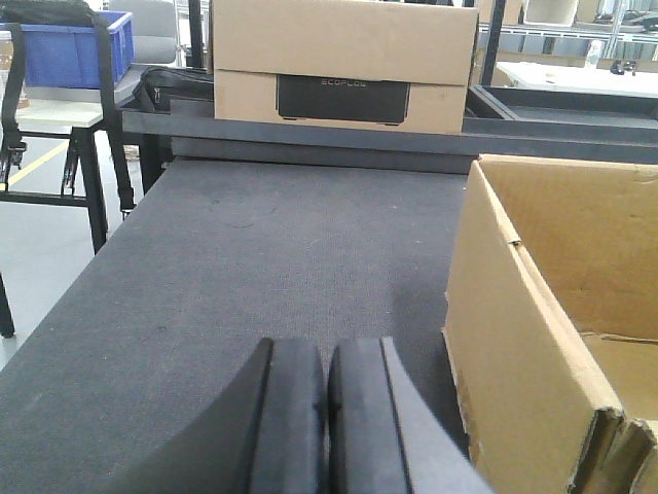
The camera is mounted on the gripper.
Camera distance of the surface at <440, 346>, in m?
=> Looks like 0.53 m.
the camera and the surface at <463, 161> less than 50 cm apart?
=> No
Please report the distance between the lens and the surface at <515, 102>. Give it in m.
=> It's about 1.28 m away.
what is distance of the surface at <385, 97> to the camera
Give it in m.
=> Maybe 0.95 m.
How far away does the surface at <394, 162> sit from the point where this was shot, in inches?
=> About 39 in from the camera.
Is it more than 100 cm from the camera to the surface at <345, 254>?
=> No
